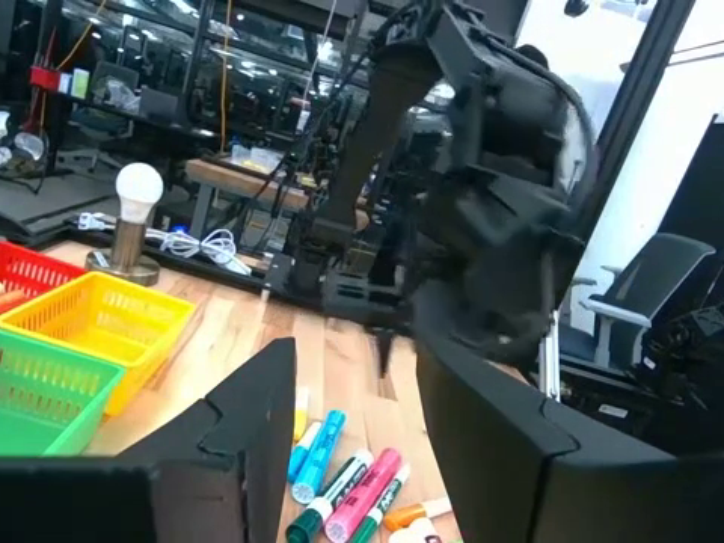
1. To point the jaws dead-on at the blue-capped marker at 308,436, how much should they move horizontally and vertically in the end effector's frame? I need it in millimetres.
19 mm left, 225 mm down.
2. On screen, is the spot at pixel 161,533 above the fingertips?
No.
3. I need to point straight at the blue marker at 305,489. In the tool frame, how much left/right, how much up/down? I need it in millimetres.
20 mm left, 212 mm down.
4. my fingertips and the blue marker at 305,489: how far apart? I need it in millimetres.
282 mm.
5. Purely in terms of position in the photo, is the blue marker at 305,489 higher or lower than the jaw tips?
Lower.
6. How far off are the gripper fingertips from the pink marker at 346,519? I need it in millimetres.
275 mm.
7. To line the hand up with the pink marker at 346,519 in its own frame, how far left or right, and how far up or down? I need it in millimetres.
9 mm right, 221 mm down.
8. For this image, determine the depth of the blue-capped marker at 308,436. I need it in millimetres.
431 mm.
